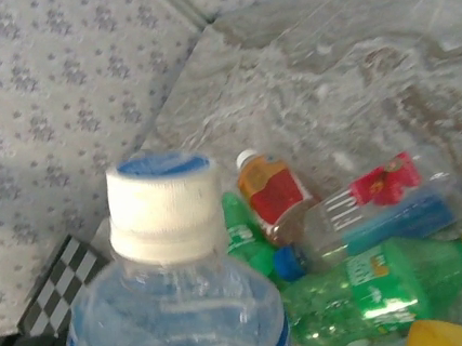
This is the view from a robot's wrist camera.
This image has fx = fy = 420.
which way do i move the gripper sideways to line up with the green bottle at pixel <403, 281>?
[A] left
[B] right
-> [B]
The green bottle stays where it is. Does the blue cap at pixel <292, 267> need to be moved left or right to reach it?
[A] right
[B] left
-> [A]
With a forward move of 8.2 cm, do the fingertips end up beyond where they'd be level with the green bottle?
[A] No
[B] Yes
-> [A]
